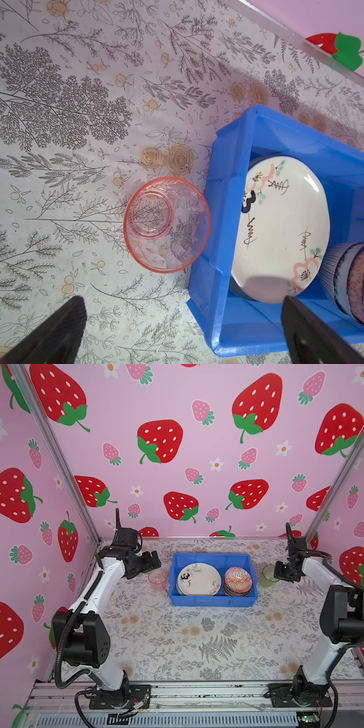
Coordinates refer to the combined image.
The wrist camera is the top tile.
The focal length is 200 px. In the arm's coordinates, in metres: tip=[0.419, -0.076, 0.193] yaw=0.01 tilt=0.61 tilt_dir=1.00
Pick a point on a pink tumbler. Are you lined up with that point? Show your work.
Pink tumbler: at (167, 224)
Spot straight below the gripper: (132, 237)
Error right in the picture ≈ 0.046 m
Error up in the picture ≈ 0.015 m
Picture right, in the arm's axes = (cos(yaw), sin(yaw)) = (cos(0.01), sin(0.01)) = (1.000, 0.010)
Picture up, in the arm's axes = (-sin(yaw), cos(yaw)) = (-0.010, 1.000)
Move = error right * picture right + error up * picture up = 0.046 * (1.000, 0.010) + 0.015 * (-0.010, 1.000) = (0.046, 0.015) m
Goal = tip + move = (0.419, -0.076) + (0.046, 0.015) = (0.465, -0.061) m
Distance to move = sqrt(0.046^2 + 0.015^2) = 0.048 m
Lined up (within 0.02 m)? 0.048 >= 0.02, so no
